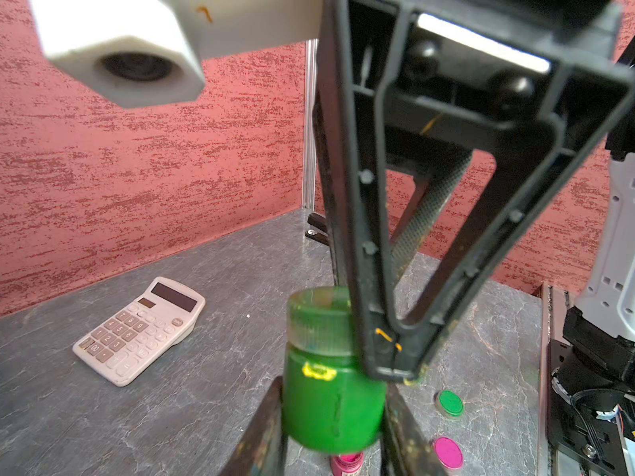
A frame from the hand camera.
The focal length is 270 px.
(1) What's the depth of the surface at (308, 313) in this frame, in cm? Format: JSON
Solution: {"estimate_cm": 7.2}
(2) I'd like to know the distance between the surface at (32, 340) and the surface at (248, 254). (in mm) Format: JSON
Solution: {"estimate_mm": 362}
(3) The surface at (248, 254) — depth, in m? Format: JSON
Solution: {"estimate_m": 0.656}
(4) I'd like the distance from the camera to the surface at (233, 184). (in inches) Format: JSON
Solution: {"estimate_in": 29.2}
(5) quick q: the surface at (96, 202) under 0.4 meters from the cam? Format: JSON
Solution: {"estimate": false}
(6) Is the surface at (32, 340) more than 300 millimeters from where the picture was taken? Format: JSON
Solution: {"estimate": true}
